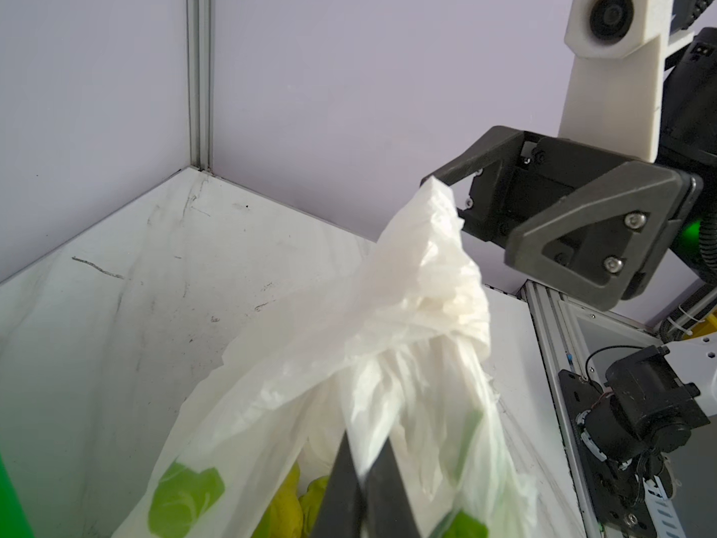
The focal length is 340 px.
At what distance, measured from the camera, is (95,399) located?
34.2cm

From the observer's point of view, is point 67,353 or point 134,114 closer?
point 67,353

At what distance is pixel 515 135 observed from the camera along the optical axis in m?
0.19

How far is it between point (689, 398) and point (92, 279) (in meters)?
0.69

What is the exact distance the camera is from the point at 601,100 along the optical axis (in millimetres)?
170

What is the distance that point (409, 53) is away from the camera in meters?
0.52

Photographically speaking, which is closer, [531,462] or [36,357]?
[36,357]

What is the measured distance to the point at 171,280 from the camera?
0.46m

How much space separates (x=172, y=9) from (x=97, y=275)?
389mm

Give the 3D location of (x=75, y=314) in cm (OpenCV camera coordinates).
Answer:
(-31.9, 4.7, 39.5)

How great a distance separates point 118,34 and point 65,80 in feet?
0.31

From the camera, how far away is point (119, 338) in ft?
1.28

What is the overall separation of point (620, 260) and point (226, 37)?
0.65 metres

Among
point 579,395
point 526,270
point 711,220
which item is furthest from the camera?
point 579,395

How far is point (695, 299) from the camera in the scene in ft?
2.10

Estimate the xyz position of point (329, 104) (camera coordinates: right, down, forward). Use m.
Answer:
(-0.051, -0.274, 0.595)

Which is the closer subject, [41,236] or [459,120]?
[41,236]

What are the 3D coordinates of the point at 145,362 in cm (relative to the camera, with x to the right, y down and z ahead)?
(-23.1, 9.4, 38.0)

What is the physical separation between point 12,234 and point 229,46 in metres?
0.41

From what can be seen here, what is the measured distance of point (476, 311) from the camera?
10.0cm

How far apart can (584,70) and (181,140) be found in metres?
0.67

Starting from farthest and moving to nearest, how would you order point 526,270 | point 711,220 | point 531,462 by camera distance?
point 531,462 > point 711,220 > point 526,270

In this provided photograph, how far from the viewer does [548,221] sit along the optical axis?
0.445 ft
